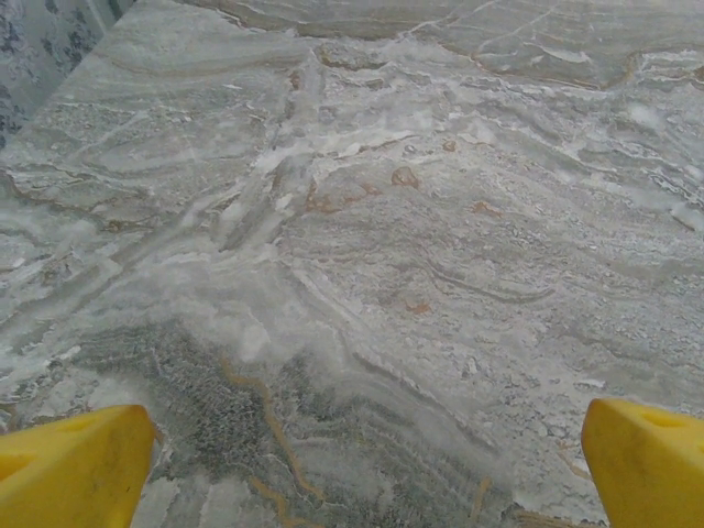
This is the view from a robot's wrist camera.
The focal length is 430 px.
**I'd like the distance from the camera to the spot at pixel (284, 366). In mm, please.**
About 161 millimetres.

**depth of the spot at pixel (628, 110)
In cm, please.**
Roughly 23.9 centimetres.

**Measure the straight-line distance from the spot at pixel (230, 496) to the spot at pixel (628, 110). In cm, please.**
Somewhere around 27.1 centimetres.

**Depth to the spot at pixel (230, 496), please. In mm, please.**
I'd estimate 136 millimetres.

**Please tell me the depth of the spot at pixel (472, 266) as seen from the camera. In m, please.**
It's about 0.183 metres away.

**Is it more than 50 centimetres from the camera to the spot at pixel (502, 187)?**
No

